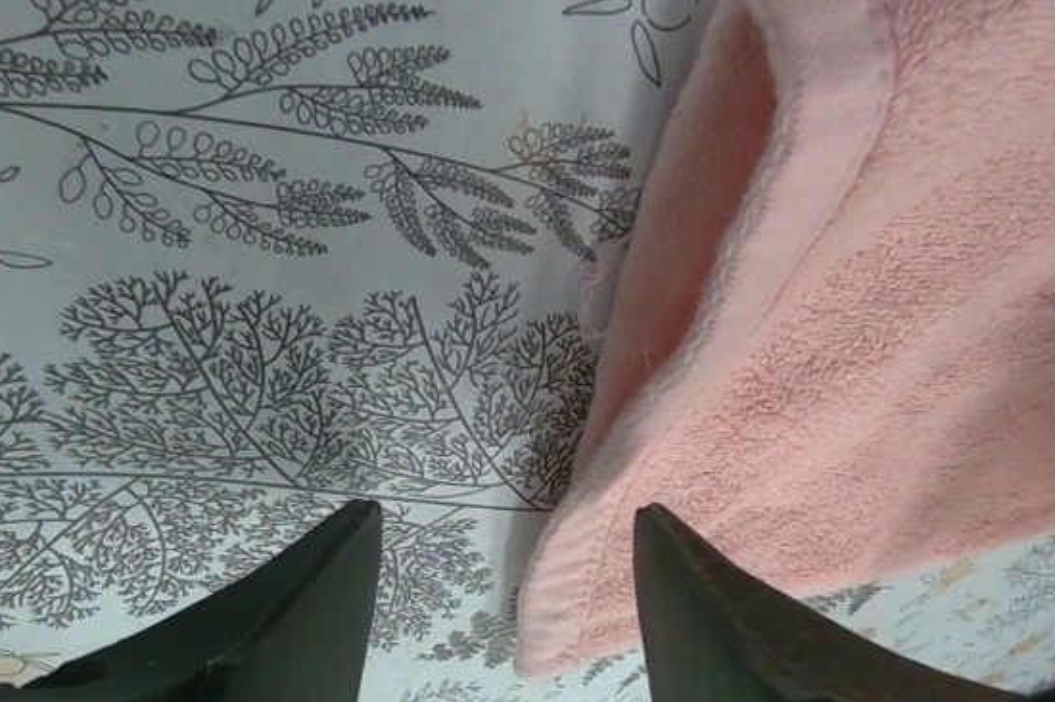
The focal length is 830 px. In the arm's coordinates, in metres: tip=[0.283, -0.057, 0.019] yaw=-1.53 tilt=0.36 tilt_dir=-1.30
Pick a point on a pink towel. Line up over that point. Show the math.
Pink towel: at (971, 311)
Spot straight below the gripper: (480, 455)
Error right in the picture ≈ 0.098 m
Error up in the picture ≈ 0.018 m
Picture right, in the arm's axes = (cos(yaw), sin(yaw)) = (cos(-1.53), sin(-1.53)) = (0.041, -0.999)
Picture up, in the arm's axes = (-sin(yaw), cos(yaw)) = (0.999, 0.041)
Move = error right × picture right + error up × picture up = 0.098 × (0.041, -0.999) + 0.018 × (0.999, 0.041) = (0.022, -0.097) m
Goal = tip + move = (0.283, -0.057) + (0.022, -0.097) = (0.305, -0.154) m
Length of the move = √(0.022² + (-0.097)²) = 0.099 m
Lined up to begin with (within 0.02 m)? 0.099 ≥ 0.02, so no
